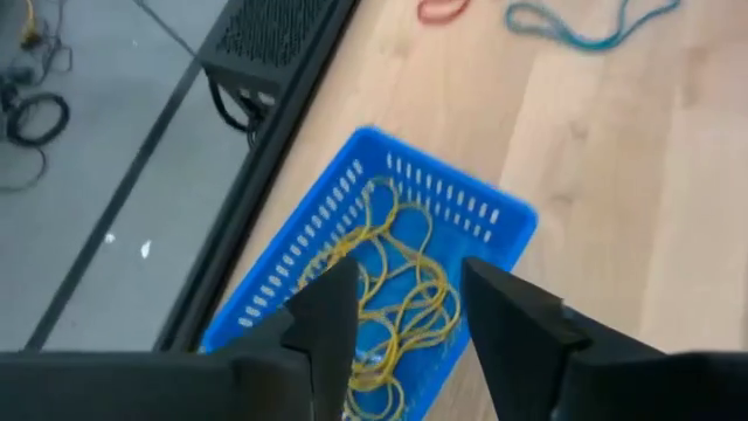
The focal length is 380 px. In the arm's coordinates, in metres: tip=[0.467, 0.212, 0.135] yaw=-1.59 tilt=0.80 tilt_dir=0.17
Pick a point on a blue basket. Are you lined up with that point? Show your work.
Blue basket: pixel (484, 221)
Where the gripper would land if lowered straight down: (437, 334)
Offset right in the image ≈ 0.032 m
Offset up in the image ≈ 0.058 m
Image right, in the arm's axes = (cos(yaw), sin(yaw)) = (cos(-1.59), sin(-1.59)) = (-0.019, -1.000)
Image up, in the arm's axes = (-sin(yaw), cos(yaw)) = (1.000, -0.019)
Move = offset right · image right + offset up · image up = 0.032 · (-0.019, -1.000) + 0.058 · (1.000, -0.019) = (0.057, -0.033) m
Target = tip + move = (0.467, 0.212) + (0.057, -0.033) = (0.524, 0.179) m
Length of the move = √(0.057² + (-0.033)²) = 0.066 m
Lined up (within 0.02 m)? 0.066 ≥ 0.02, so no
